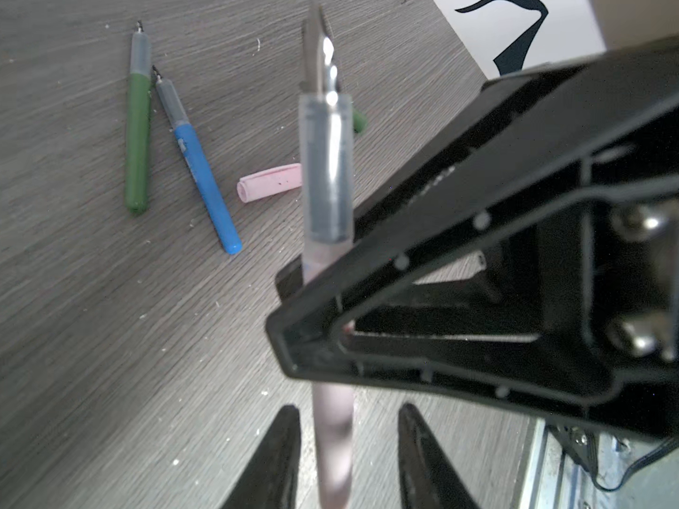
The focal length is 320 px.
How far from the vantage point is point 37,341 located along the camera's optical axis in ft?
0.468

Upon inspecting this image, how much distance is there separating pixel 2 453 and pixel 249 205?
15.4 cm

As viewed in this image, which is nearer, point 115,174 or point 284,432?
point 284,432

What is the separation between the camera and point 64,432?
0.457ft

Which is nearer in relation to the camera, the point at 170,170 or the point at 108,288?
the point at 108,288

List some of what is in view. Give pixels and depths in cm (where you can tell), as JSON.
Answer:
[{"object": "green pen", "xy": [137, 144], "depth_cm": 17.8}, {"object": "pink cap", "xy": [271, 183], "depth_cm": 21.4}, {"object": "pink pen", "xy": [327, 179]}, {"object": "blue pen", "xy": [202, 179], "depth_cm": 19.1}, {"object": "worktop", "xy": [27, 316], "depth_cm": 14.3}]

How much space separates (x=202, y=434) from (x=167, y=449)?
16 mm

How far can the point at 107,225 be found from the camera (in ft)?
0.551

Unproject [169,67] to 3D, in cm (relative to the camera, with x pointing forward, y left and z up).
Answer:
(21.1, 11.4, 11.8)

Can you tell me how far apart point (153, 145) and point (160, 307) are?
93 millimetres

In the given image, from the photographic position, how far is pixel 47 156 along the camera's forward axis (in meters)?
0.163

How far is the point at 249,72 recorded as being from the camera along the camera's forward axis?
24.4 cm

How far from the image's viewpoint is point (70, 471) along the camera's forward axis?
137 millimetres

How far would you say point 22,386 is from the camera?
0.448ft

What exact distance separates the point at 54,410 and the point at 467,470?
263mm

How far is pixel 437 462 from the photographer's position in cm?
7.2

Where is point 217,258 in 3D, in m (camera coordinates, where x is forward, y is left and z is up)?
(0.193, 0.074, -0.002)
